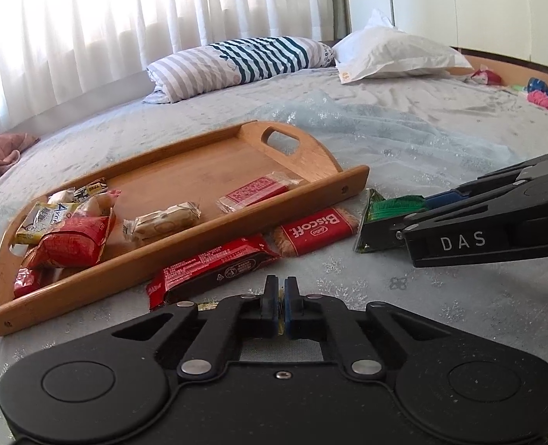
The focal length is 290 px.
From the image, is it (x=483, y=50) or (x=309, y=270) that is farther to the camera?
(x=483, y=50)

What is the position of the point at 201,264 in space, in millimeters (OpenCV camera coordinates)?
(-49, 28, 191)

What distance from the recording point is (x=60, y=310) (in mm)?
171

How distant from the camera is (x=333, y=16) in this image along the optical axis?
5.148ft

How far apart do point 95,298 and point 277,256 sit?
142 mm

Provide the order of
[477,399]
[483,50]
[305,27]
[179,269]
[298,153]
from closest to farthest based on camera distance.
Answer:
[477,399], [179,269], [298,153], [483,50], [305,27]

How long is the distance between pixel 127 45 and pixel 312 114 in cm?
138.2

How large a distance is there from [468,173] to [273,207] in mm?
224

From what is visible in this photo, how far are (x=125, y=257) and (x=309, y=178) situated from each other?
0.600ft

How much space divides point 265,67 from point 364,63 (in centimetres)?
48.3

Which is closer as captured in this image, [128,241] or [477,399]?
[477,399]

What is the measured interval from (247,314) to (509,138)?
516mm

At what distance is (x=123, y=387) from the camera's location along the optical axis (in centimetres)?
4.9

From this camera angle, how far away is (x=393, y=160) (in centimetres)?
31.3

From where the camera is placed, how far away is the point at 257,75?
3.713 ft

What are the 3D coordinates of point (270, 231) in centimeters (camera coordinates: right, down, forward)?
(-0.3, 0.7, 23.0)

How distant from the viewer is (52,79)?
1059mm

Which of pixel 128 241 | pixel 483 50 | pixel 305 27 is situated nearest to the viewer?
pixel 128 241

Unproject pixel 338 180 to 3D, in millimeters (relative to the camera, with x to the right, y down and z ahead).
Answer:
(55, -36, 244)

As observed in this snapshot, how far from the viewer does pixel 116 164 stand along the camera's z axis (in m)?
0.371

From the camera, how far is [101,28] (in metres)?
1.067

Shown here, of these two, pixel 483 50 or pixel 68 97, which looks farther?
pixel 68 97

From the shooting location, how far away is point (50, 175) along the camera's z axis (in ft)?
1.626
